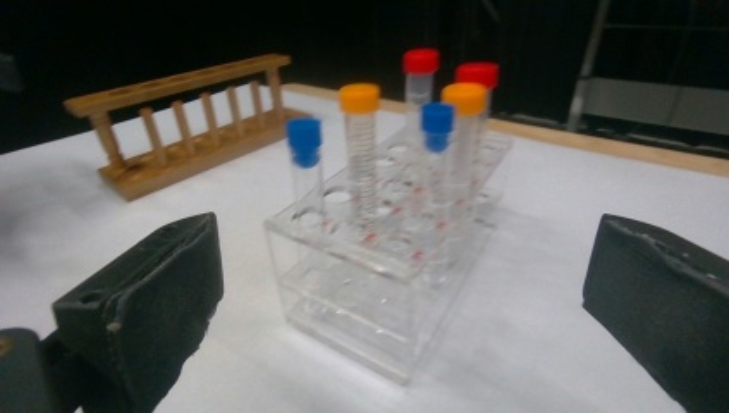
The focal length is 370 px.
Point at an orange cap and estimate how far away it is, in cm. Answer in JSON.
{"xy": [358, 95], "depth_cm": 18.7}
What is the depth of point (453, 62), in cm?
160.5
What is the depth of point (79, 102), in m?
0.333
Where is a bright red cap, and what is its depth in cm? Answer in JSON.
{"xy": [422, 59], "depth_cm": 23.3}
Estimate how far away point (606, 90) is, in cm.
145.9
